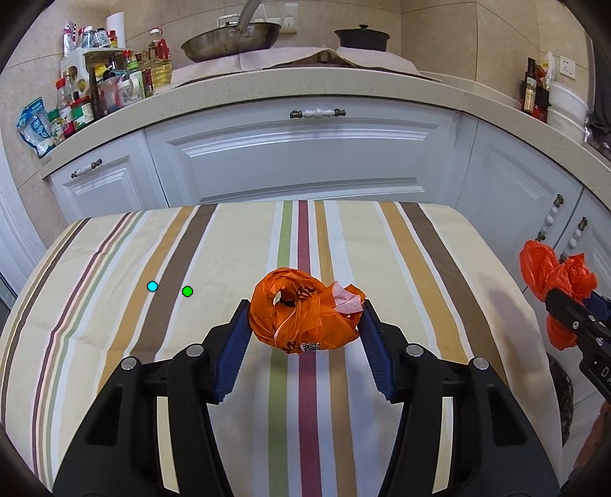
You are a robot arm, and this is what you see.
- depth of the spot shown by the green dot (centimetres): 20.3
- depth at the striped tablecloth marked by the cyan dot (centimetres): 20.6
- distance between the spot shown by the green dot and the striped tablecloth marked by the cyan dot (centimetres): 4.7
